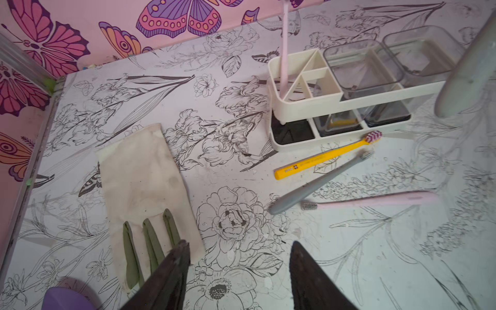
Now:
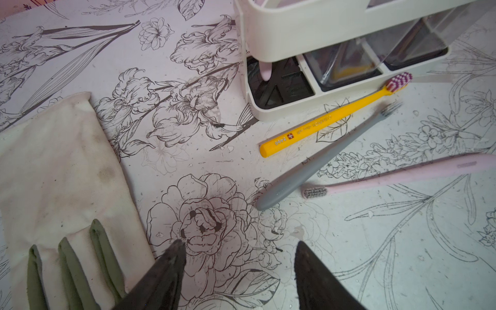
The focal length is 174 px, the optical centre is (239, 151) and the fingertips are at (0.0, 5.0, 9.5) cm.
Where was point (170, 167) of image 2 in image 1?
[213, 180]
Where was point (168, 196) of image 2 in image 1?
[211, 199]
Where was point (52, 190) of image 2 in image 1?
[138, 187]
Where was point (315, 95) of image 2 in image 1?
[315, 139]
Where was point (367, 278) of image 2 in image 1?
[341, 266]
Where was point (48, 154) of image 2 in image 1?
[134, 164]
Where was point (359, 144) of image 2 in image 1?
[343, 177]
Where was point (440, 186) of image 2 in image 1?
[397, 211]
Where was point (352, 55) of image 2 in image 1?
[342, 112]
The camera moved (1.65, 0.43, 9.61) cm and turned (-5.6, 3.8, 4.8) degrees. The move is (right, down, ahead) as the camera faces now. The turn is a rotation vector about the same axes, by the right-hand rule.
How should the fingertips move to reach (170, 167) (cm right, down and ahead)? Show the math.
Same point in image 1: (213, 180)
Lens distortion: small
Without the rotation = (213, 180) rotated by (5.6, -3.8, -4.8) degrees = (203, 166)
Disparity in x = 203 - 170 = 33 px
Pixels from centre = 203 - 239 = -36 px
Depth = (focal length * move right - pixels from centre * move ahead) / disparity = (174 * 1.65 - (-36) * 9.61) / 33 = (287.1 - (-345.96)) / 33 = 633.06 / 33 = 19.2 cm
Right of the camera = (x - centre x) * depth / focal length = (170 - 239) * 19.2 / 174 = -7.6 cm
Down from the camera = (y - centre y) * depth / focal length = (167 - 151) * 19.2 / 174 = 1.8 cm
From the fingertips = (right, down, depth) - fingertips = (-7.6, 1.8, 19.2) - (0.0, 5.0, 9.5) = (-7.6, -3.2, 9.7) cm
Between the fingers? no
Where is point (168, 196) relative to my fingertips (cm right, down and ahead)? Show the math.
Same point in image 1: (211, 199)
Lens distortion: small
Without the rotation = (211, 199) rotated by (5.6, -3.8, -4.8) degrees = (203, 184)
Disparity in x = 203 - 168 = 35 px
Pixels from centre = 203 - 239 = -36 px
Depth = (focal length * move right - pixels from centre * move ahead) / disparity = (174 * 1.65 - (-36) * 9.61) / 35 = (287.1 - (-345.96)) / 35 = 633.06 / 35 = 18.1 cm
Right of the camera: about -7.4 cm
Down from the camera: about 4.3 cm
From the fingertips = (right, down, depth) - fingertips = (-7.4, 4.3, 18.1) - (0.0, 5.0, 9.5) = (-7.4, -0.7, 8.6) cm
Between the fingers? no
